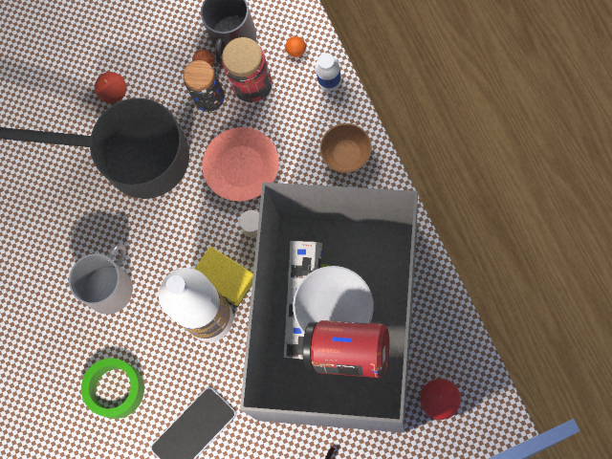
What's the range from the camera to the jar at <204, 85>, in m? It's 2.07 m away.
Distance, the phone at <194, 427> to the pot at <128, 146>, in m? I get 0.55 m.
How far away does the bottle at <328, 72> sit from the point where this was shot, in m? The depth is 2.10 m.
